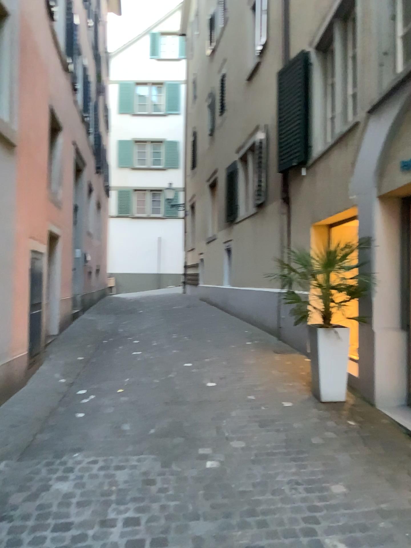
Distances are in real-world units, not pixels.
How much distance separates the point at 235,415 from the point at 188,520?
63.1 inches

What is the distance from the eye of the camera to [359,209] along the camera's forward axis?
4.46 meters

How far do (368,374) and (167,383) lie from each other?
2.02m

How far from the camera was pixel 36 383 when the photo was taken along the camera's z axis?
4.71 meters

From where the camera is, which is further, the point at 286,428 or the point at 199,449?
the point at 286,428

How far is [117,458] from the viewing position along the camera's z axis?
311cm

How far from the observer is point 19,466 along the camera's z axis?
2945 millimetres

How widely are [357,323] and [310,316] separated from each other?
0.50 meters

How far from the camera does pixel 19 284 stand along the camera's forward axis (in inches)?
170

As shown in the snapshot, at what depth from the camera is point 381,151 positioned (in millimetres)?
4148

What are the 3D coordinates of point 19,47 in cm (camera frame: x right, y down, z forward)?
(-172, -205, 423)

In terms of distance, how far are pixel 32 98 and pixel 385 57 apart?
345 centimetres

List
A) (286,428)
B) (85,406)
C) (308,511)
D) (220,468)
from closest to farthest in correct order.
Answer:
(308,511), (220,468), (286,428), (85,406)

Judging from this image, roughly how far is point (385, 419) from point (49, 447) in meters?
2.70

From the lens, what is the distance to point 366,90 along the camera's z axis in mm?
4371

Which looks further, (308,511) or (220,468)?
(220,468)

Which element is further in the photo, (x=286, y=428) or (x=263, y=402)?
(x=263, y=402)

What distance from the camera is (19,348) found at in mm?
4438

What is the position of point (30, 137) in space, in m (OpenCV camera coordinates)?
(-1.73, -1.30, 4.51)

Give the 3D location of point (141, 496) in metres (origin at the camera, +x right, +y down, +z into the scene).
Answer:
(-0.36, 1.31, 2.61)

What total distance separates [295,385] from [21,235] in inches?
124

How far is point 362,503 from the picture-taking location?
2533mm

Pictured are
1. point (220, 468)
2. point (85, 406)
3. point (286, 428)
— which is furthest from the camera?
point (85, 406)
